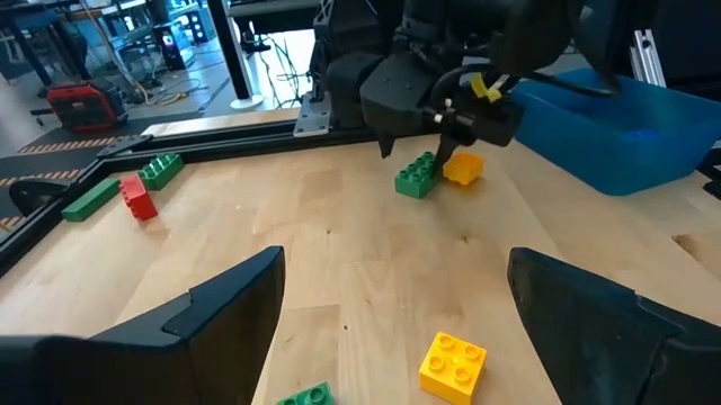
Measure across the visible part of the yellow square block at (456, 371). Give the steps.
Actual size ≈ 3.3 cm
Opposite edges: (424, 358), (479, 380)
Size in the image = √((479 − 424)² + (380 − 358)²) = 59 px
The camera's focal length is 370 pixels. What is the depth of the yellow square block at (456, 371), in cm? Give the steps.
Depth = focal length × actual size ÷ size in the image = 370 × 3.3 ÷ 59 = 20.7 cm
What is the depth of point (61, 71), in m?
3.478
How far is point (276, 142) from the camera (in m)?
0.515
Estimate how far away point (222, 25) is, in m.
3.051
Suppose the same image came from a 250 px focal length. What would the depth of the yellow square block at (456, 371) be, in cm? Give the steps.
Depth = focal length × actual size ÷ size in the image = 250 × 3.3 ÷ 59 = 14.0 cm
